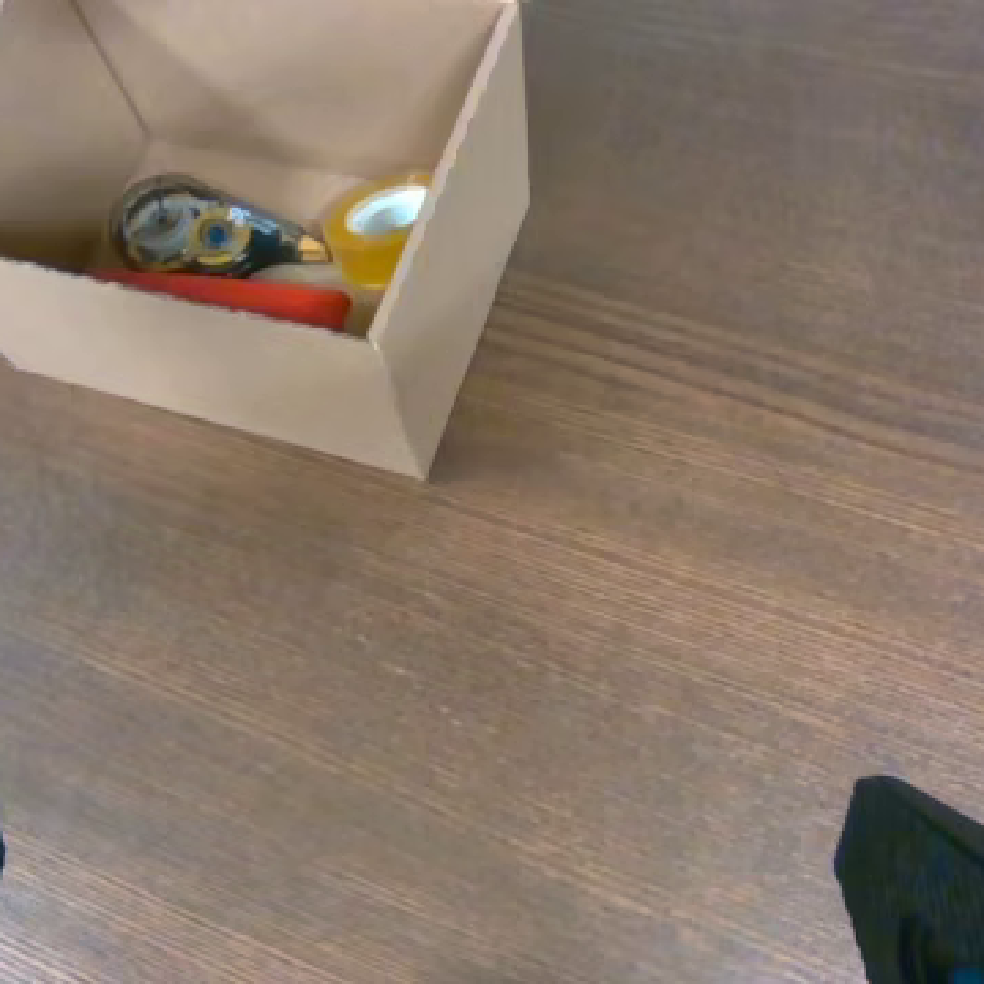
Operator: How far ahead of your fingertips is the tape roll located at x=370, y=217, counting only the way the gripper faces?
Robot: 30.5 cm.
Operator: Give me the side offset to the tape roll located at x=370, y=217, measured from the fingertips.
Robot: Left: 2.3 cm.
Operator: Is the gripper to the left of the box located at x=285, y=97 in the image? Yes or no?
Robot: No.
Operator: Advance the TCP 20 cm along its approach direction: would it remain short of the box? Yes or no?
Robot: Yes.
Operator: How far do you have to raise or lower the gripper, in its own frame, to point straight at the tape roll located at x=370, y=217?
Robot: Up: 2.2 cm.
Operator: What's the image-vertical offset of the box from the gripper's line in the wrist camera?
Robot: Up: 6.7 cm.
